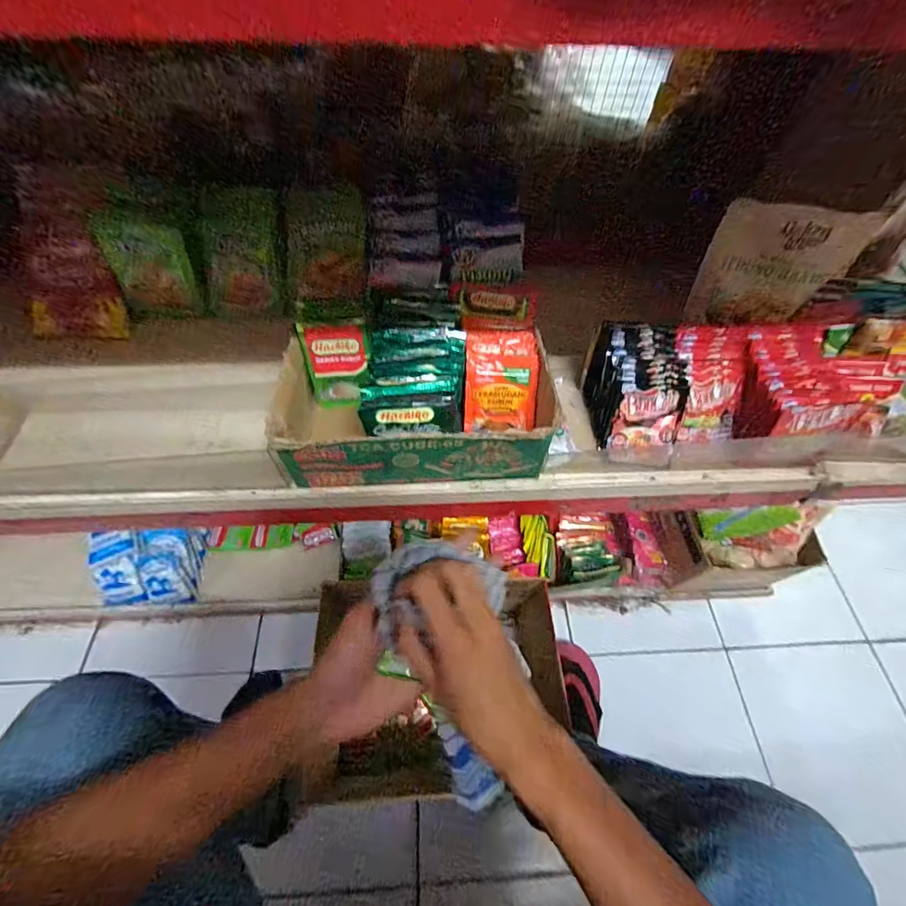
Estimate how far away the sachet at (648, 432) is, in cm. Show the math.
Edge pixels: (608, 459), (685, 398)
True size ≈ 10.4 cm
Apparent size = sqrt((685 - 608)^2 + (459 - 398)^2) = 98 px
Focal length ≈ 430 px
Distance from the camera = focal length * true size / apparent size = 430 * 10.4 / 98 = 45.6 cm
